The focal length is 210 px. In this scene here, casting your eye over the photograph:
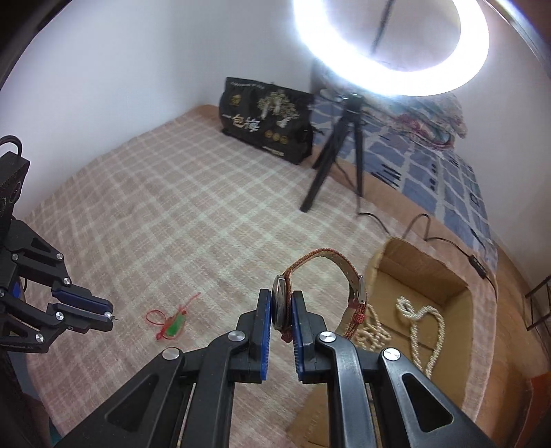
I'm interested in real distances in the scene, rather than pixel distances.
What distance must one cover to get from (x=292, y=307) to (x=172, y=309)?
0.174 meters

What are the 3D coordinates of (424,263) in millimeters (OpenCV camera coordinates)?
(202, 32, 237)

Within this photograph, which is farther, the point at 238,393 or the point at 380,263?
the point at 380,263

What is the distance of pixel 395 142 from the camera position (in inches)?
26.89

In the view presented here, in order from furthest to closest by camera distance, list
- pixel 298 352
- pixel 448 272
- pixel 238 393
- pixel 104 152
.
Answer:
pixel 104 152
pixel 448 272
pixel 238 393
pixel 298 352

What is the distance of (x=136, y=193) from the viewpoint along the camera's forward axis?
1.036 ft

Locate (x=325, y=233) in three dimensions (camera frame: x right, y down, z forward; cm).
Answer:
(7.2, -0.9, 31.3)

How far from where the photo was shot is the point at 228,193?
13.33 inches

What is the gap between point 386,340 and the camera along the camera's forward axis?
0.705ft

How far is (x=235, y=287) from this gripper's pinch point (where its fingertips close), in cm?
12.7

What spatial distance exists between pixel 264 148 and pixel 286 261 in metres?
0.276

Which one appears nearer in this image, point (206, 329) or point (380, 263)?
point (206, 329)

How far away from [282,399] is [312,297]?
12.5 cm

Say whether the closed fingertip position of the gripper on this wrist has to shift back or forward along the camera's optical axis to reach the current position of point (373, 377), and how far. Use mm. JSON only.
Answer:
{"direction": "back", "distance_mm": 66}

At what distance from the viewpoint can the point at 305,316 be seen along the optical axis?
9.5cm

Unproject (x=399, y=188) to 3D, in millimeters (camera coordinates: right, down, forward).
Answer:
(311, -129, 461)

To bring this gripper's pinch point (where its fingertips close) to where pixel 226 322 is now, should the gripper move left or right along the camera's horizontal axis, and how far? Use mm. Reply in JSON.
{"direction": "left", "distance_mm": 56}

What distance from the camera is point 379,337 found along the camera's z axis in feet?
0.704

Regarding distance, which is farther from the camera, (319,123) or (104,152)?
(319,123)

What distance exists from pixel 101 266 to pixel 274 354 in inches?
10.42

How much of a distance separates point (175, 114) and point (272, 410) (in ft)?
2.341

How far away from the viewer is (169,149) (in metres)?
0.407

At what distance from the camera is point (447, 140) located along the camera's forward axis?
64.8 centimetres

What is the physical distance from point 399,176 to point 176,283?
1.915 ft

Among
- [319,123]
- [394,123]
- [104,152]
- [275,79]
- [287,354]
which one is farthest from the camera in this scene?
[394,123]

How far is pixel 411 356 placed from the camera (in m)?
0.202

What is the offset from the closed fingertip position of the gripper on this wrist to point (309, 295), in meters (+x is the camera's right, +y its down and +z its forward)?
(0.038, 0.030, 0.120)
